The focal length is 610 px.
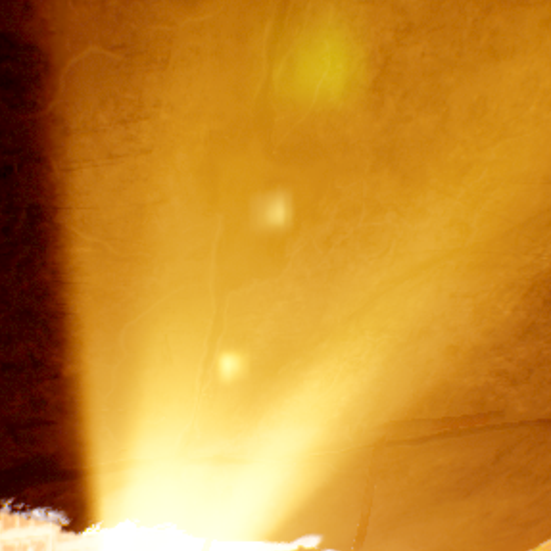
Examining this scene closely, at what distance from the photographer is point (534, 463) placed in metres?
2.90

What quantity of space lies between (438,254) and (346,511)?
156 centimetres

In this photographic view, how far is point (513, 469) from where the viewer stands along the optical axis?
2852 mm

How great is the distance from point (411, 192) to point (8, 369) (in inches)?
42.8

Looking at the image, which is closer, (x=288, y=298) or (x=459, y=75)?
(x=459, y=75)

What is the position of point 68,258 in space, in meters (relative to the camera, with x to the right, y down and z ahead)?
(-0.44, -0.03, 1.28)

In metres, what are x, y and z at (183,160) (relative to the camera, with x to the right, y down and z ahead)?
(-0.18, -0.22, 1.16)

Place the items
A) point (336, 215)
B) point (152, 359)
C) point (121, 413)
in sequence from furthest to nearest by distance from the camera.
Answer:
point (121, 413) → point (152, 359) → point (336, 215)

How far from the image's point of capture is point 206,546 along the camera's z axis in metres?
2.92

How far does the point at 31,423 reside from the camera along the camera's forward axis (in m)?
1.72

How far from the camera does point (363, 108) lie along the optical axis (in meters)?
1.20

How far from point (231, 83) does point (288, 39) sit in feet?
0.40

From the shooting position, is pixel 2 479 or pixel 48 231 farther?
pixel 2 479

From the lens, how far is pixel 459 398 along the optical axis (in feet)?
7.30

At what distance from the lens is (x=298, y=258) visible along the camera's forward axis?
143 centimetres

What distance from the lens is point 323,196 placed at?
1.32 m

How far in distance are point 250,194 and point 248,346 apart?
1.71ft

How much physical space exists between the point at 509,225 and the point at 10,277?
1.16 m

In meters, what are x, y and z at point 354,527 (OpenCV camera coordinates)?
(0.36, 1.17, 2.83)

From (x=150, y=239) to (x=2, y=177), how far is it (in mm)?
314

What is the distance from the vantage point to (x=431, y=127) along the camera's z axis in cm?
128

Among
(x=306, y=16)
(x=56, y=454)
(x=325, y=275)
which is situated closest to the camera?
(x=306, y=16)

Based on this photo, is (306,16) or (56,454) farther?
(56,454)
